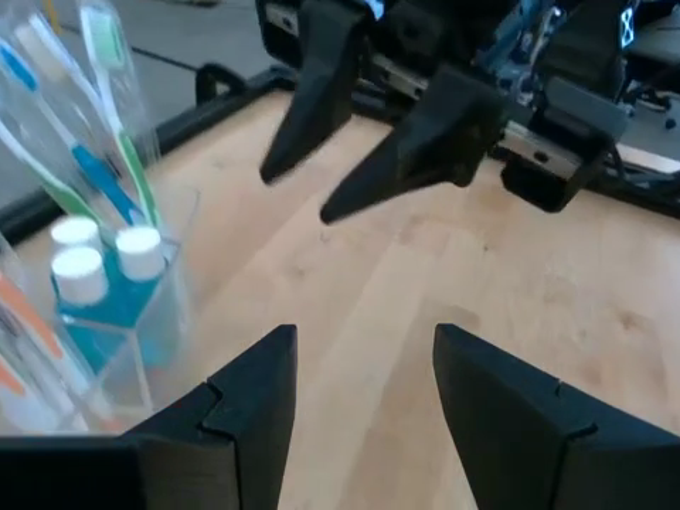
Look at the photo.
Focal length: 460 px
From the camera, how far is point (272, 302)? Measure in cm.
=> Around 34.2 centimeters.
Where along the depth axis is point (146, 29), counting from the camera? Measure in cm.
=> 311.9 centimeters from the camera.
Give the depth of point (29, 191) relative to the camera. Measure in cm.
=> Maybe 36.3 centimeters.
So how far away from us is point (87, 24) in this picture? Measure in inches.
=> It's about 9.6 inches away.
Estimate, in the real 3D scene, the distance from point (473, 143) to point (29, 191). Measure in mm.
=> About 354 millimeters.
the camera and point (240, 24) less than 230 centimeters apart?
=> no
